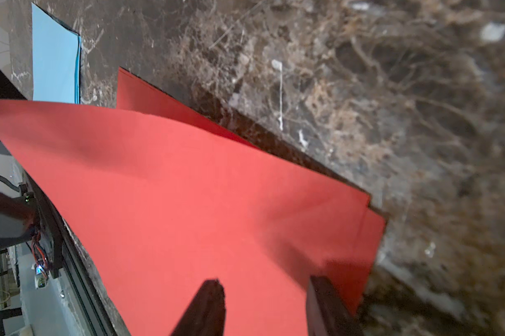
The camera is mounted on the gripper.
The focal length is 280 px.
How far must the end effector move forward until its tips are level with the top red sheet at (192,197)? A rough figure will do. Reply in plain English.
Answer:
Something like 5 cm.
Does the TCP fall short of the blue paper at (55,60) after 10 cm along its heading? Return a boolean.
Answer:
true
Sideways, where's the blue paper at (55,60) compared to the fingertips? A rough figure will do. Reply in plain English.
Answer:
23 cm to the left, approximately.
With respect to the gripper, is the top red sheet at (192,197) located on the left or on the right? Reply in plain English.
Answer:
The top red sheet at (192,197)? left.
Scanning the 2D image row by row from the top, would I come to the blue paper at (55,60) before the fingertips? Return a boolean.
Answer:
True.
